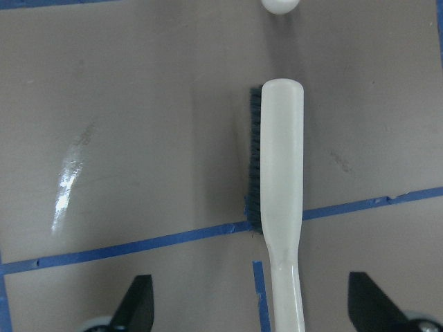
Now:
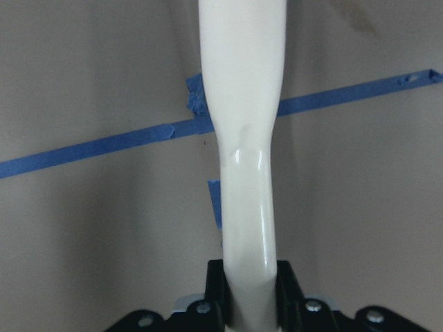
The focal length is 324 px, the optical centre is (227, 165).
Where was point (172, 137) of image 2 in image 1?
[232, 231]
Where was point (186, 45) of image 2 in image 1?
[246, 176]
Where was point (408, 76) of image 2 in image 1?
[374, 199]
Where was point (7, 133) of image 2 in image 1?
[127, 225]
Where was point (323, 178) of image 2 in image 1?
[325, 261]
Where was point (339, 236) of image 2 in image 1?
[334, 300]
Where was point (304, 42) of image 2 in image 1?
[315, 178]
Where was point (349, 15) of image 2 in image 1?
[340, 163]
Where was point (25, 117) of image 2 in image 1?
[141, 215]
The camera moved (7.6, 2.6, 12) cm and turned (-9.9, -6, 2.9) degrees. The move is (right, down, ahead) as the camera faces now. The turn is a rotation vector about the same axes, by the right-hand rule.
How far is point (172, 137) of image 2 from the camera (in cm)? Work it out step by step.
Same point in image 1: (232, 231)
Lens distortion: small
Corrected for the turn = (232, 231) rotated by (9.9, 6, -2.9) degrees = (268, 173)
Parallax in x = 268 - 172 = 96 px
Pixels from centre = 268 - 227 = 41 px
Depth = (focal length · move right - pixels from centre · move ahead) / parallax = (324 · 7.6 - 41 · 12) / 96 = (2462.4 - 492) / 96 = 1970.4 / 96 = 20.5 cm
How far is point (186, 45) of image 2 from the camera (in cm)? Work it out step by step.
Same point in image 1: (246, 176)
Lens distortion: small
Corrected for the turn = (246, 176) rotated by (9.9, 6, -2.9) degrees = (280, 118)
Parallax in x = 280 - 186 = 94 px
Pixels from centre = 280 - 227 = 53 px
Depth = (focal length · move right - pixels from centre · move ahead) / parallax = (324 · 7.6 - 53 · 12) / 94 = (2462.4 - 636) / 94 = 1826.4 / 94 = 19.4 cm
